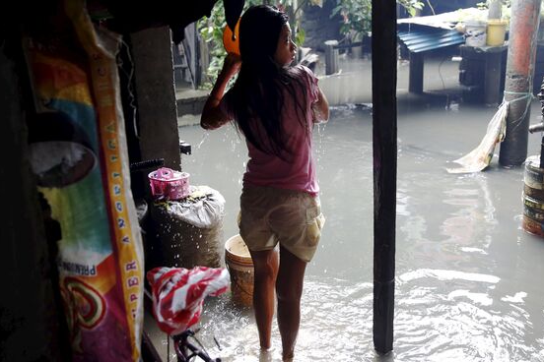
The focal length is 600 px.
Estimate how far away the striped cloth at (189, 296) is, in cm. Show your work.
Endpoints: (147, 283), (230, 283)
Actual size ~ 27.6 cm
Apparent size = 230 - 147 = 83 px
Depth = focal length * actual size / apparent size = 600 * 27.6 / 83 = 199.5 cm
